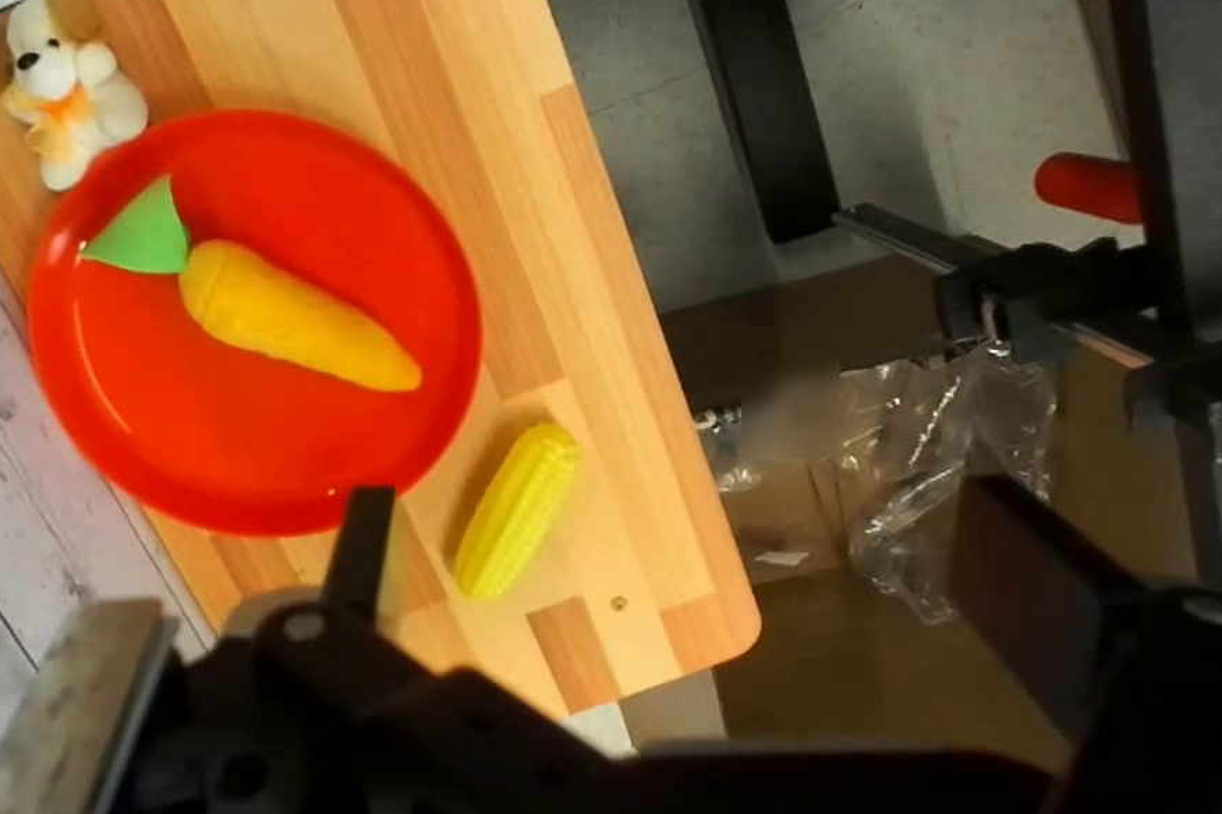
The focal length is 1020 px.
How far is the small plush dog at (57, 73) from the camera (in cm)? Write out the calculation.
Actual size ≈ 6.0 cm
Endpoints: (19, 2), (101, 154)
Apparent size = √((101 - 19)² + (154 - 2)²) = 173 px
Distance = focal length × actual size / apparent size = 1020 × 6.0 / 173 = 35.4 cm
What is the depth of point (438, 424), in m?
0.444
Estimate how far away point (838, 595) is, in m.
1.131
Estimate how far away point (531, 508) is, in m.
0.438
